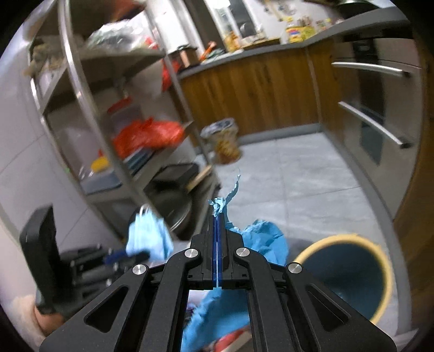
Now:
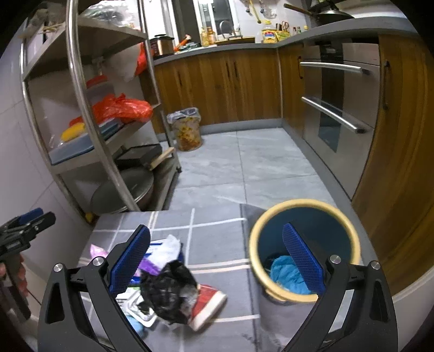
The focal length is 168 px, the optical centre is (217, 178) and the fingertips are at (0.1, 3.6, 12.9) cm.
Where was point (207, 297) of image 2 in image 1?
[235, 337]
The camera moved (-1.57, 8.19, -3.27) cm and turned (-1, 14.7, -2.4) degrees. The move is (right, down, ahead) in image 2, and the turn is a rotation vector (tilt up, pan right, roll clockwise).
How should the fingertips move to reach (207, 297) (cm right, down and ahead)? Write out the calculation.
Same point in image 1: (235, 337)
Lens distortion: too large to triangulate
Depth by eye ≈ 24.4 cm
Right of the camera ≈ -1.8 cm
Down from the camera ≈ 21.2 cm
Offset = (right, down, depth) - fingertips = (-1.8, 21.2, 24.4) - (0.1, 3.6, 12.9) = (-1.9, 17.6, 11.5) cm
If I closed now, would that point be between the fingertips? no
